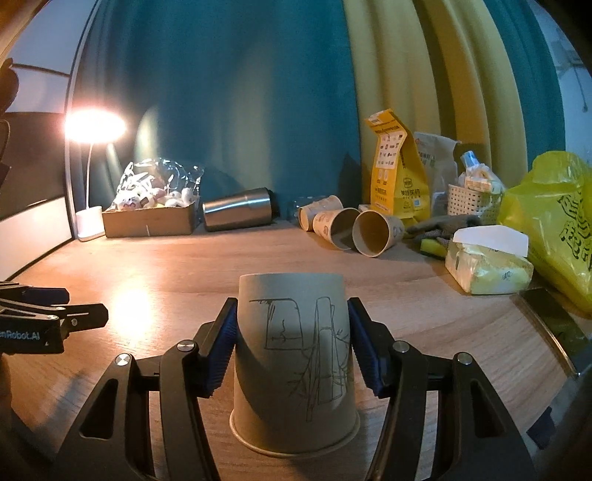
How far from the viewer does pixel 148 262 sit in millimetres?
331

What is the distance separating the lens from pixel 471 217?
0.926 ft

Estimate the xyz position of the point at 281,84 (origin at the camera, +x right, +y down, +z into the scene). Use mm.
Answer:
(-31, -406, 483)

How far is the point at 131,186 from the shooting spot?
45.2 cm

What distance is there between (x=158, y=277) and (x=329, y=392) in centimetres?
29.6

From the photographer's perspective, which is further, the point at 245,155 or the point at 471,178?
the point at 245,155

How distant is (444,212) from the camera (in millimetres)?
435

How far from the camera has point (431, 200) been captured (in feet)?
1.412

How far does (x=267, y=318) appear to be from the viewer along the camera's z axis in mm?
91

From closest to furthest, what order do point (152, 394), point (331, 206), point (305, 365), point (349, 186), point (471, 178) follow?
point (305, 365) < point (152, 394) < point (471, 178) < point (331, 206) < point (349, 186)

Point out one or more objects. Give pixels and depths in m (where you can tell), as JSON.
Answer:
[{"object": "tan paper cup", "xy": [292, 363], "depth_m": 0.084}, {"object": "lamp", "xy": [89, 222]}, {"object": "steel tumbler", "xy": [237, 209], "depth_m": 0.492}, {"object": "wooden table", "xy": [426, 296], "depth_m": 0.237}, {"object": "yellow pouch", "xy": [396, 170], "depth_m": 0.386}]

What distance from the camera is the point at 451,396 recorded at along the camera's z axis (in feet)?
0.162

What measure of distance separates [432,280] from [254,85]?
579mm

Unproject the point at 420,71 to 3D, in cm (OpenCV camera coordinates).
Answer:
(36.2, -49.0, 43.9)

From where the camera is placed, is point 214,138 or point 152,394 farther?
point 214,138

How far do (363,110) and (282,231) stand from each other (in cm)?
40.3

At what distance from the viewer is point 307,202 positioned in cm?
53.7

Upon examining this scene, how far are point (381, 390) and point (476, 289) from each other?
24.9 cm
